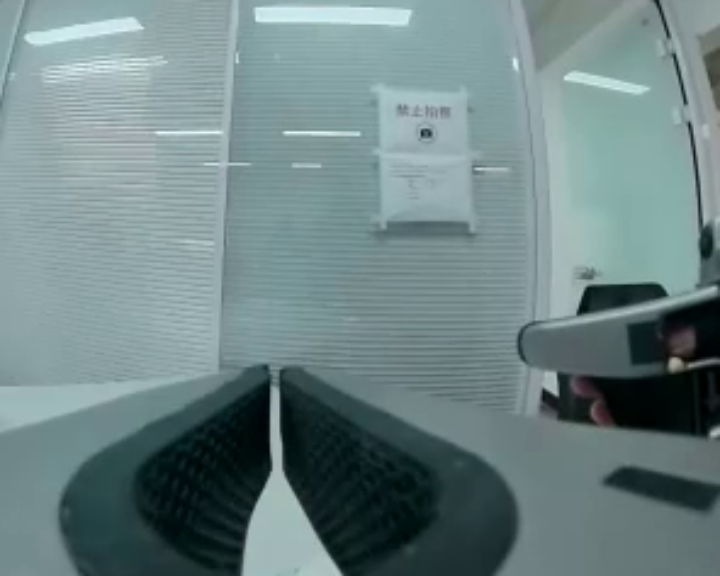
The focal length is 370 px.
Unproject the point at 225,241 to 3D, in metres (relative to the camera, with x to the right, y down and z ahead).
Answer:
(-0.463, -0.148, 1.212)

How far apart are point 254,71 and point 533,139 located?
1.069m

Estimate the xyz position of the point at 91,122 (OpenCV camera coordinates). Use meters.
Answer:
(-1.053, -0.613, 1.092)

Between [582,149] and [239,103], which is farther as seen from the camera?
[582,149]

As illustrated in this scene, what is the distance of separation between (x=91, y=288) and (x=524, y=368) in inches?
64.62

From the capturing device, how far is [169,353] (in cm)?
125.4

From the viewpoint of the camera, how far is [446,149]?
1.246 metres

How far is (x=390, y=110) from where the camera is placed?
120.3cm

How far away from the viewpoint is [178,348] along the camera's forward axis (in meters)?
1.254

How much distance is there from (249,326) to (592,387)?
1167 mm

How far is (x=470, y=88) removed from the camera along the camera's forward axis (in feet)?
4.030

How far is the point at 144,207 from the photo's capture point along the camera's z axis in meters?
1.168

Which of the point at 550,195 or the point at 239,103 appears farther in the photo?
the point at 550,195

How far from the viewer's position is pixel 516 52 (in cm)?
122.8

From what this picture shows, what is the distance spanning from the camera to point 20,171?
108.5 centimetres

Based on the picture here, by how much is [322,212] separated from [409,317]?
18.40 inches

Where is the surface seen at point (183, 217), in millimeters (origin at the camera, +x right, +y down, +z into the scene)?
(-621, -232, 1187)

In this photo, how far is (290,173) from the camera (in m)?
1.201

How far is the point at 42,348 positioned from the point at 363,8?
1.917 metres

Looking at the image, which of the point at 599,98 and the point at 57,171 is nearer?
the point at 57,171

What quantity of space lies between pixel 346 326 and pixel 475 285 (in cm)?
46.8
